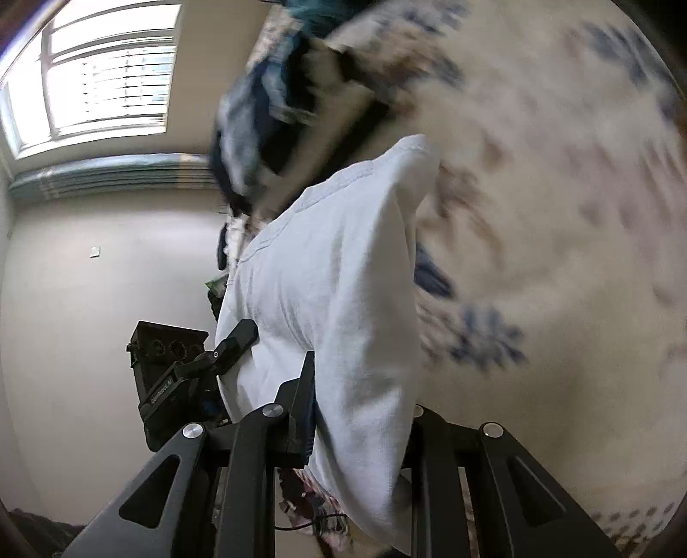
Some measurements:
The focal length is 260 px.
Q1. Is the camera closer to the point at (x=211, y=191) than to the point at (x=187, y=438)?
A1. no

Q2. What distance is there between the point at (x=407, y=120) and the point at (x=476, y=373)? (Unit: millimetres)
A2. That's roughly 279 mm.

Q3. is the point at (x=233, y=122) nearer to camera compared to the point at (x=407, y=120)
A3. no

